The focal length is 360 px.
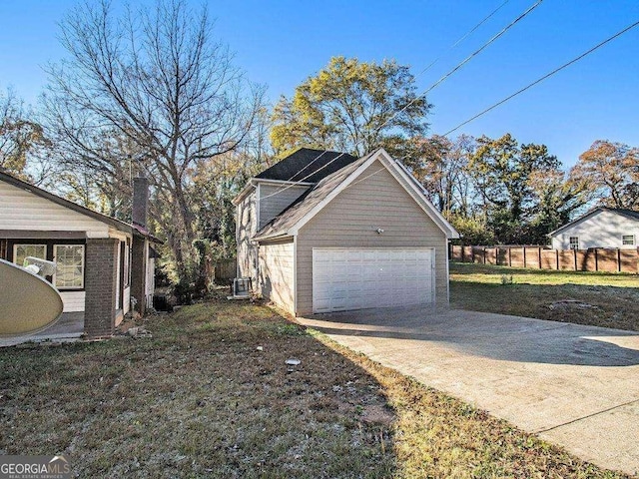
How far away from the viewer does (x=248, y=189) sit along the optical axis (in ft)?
56.1

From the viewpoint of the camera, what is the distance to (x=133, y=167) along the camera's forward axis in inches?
731

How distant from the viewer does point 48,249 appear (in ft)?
33.5

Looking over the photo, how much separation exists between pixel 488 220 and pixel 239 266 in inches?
1164

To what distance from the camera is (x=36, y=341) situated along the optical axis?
306 inches

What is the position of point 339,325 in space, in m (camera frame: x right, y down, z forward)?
(0.55, 2.30, 9.49)

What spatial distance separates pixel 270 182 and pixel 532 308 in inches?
438

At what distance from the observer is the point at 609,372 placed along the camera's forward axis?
553 cm

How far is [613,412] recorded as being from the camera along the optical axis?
13.5 ft

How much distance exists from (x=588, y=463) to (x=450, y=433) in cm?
116

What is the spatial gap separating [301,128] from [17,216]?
2253cm

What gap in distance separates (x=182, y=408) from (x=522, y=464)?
373cm

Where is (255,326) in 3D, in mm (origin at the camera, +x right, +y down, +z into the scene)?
(-1693, 2296, 9359)

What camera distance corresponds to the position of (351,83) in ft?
88.9

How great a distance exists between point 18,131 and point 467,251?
3437 centimetres

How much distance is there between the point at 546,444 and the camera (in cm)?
344

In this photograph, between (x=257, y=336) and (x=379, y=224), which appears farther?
(x=379, y=224)

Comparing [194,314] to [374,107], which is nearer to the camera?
[194,314]

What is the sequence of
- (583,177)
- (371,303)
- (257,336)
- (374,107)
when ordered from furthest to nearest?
(583,177), (374,107), (371,303), (257,336)

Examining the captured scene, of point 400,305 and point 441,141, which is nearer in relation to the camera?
point 400,305

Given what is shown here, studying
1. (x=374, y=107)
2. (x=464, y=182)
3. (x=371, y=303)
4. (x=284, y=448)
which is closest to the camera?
(x=284, y=448)

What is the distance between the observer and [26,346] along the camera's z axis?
24.6ft

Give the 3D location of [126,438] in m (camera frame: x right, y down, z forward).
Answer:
(-2.01, 2.07, 3.70)
